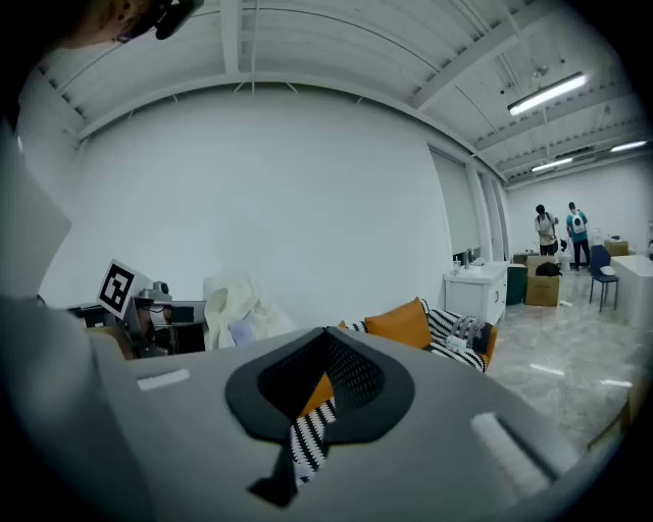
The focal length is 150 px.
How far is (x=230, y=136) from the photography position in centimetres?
84.1

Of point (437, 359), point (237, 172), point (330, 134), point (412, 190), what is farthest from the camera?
point (412, 190)

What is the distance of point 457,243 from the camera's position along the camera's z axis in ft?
6.155

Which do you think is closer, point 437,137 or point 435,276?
point 435,276

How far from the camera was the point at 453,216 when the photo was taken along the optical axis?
1870mm

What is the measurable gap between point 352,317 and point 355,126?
166.0 centimetres

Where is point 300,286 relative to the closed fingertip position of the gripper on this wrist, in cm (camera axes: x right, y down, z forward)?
(-15.1, 12.8, 85.6)

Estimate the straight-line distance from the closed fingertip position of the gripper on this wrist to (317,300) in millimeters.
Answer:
917

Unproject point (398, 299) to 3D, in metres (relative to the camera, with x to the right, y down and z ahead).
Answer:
(0.615, 0.344, 1.208)

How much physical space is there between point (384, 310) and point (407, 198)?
40.83 inches

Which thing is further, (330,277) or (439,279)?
(439,279)

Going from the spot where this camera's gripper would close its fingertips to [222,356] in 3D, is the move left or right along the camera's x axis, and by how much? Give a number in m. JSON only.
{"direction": "left", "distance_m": 0.048}

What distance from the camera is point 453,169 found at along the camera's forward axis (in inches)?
78.83

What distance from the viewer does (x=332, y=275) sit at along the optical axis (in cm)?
103.2

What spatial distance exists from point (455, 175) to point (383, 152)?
1908 millimetres

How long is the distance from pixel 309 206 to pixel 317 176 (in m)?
0.242

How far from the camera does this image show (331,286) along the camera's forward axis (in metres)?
1.027

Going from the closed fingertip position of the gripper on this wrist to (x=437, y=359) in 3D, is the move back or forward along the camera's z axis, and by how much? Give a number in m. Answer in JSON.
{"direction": "back", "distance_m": 0.040}

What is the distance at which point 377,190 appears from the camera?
3.889ft

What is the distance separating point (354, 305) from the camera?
1.077m

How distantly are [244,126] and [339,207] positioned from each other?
965 mm

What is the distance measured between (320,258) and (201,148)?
1176 mm

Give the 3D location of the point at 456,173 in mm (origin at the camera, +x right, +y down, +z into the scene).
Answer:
(2309, -1494, 2030)

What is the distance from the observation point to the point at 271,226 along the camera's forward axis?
922 mm

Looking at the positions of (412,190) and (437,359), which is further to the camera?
(412,190)

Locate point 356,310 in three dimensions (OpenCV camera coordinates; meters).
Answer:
(0.227, 0.379, 1.081)

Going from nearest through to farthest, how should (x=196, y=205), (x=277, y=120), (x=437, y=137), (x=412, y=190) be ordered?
(x=196, y=205)
(x=277, y=120)
(x=412, y=190)
(x=437, y=137)
